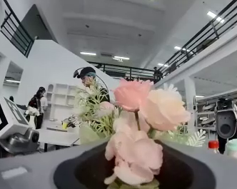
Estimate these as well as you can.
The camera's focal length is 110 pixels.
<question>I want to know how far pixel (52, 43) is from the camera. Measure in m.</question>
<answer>3.780</answer>
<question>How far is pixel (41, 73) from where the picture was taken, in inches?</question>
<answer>135.4</answer>
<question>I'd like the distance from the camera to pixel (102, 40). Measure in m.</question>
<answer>7.265</answer>
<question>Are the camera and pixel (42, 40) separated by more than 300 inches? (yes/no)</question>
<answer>No.</answer>
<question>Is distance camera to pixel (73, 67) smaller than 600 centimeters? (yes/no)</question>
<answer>Yes.</answer>
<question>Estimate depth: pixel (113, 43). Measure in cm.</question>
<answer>742.4</answer>
